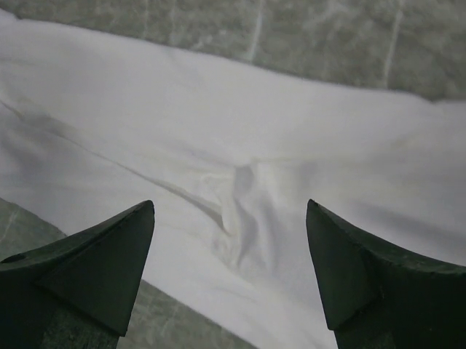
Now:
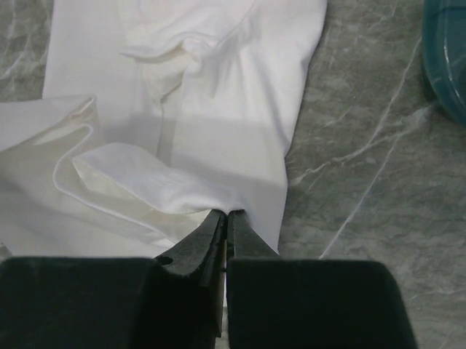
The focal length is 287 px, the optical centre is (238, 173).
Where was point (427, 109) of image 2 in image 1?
out of view
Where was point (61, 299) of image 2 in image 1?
on the gripper
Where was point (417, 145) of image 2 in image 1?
out of view
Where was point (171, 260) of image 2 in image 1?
on the gripper
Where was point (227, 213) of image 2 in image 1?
on the gripper
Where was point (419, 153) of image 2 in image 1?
out of view
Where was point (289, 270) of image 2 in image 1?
on the gripper
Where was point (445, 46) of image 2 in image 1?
out of view
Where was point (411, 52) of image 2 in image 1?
out of view
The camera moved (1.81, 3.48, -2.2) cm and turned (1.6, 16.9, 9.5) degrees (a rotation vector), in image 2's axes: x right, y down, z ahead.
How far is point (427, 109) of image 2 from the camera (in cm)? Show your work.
Match in image 1: out of view, so can't triangulate
Estimated depth ≈ 24.8 cm
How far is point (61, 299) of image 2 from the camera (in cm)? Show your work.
Match in image 1: it moves with the camera, so can't triangulate
Estimated depth ≈ 3.1 cm
